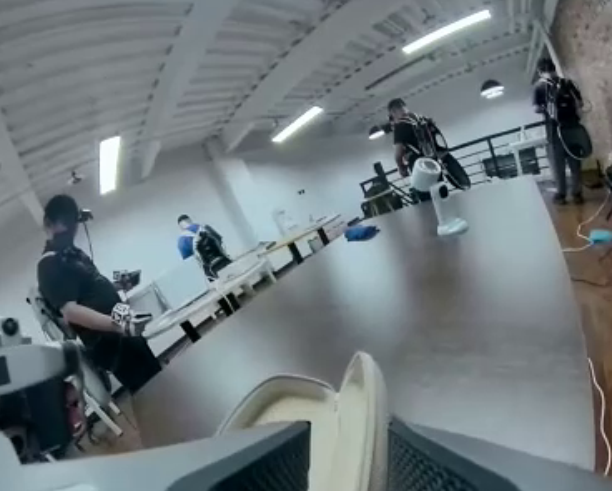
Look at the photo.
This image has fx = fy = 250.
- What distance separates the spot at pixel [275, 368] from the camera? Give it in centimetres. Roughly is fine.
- 34 centimetres
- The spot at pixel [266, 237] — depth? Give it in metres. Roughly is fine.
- 4.91 metres
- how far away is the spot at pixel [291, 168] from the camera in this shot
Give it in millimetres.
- 5541 millimetres
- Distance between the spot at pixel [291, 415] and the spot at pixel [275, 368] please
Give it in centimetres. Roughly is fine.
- 14 centimetres
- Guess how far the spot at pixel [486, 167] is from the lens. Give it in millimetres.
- 3701 millimetres
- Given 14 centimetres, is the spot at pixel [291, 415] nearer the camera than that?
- Nope
